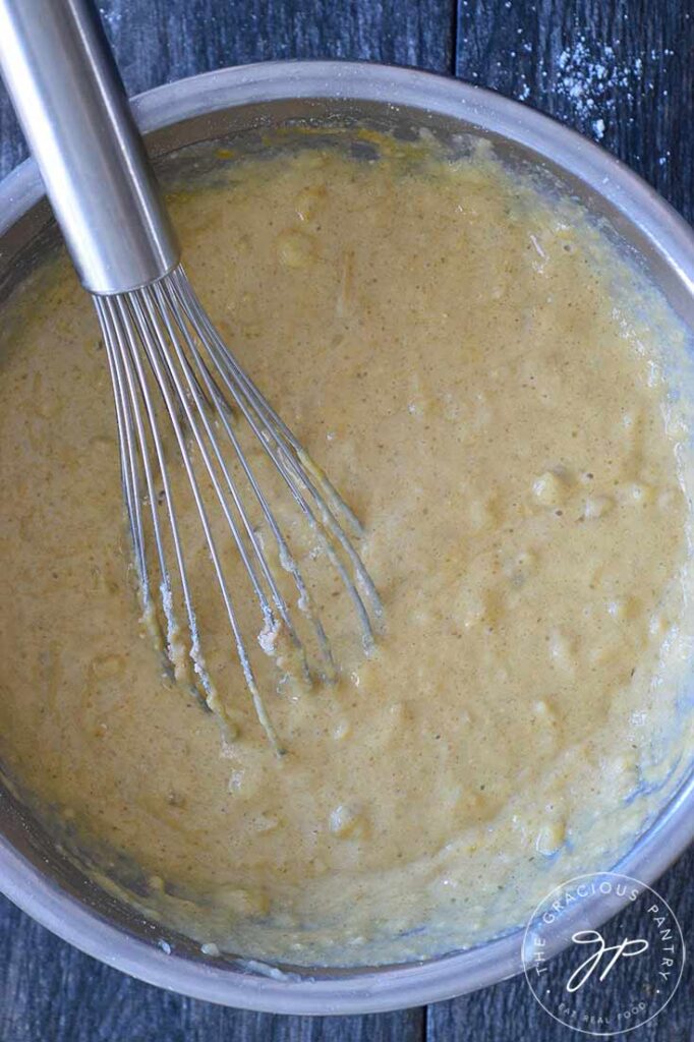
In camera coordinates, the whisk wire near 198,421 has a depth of 45.4 centimeters.
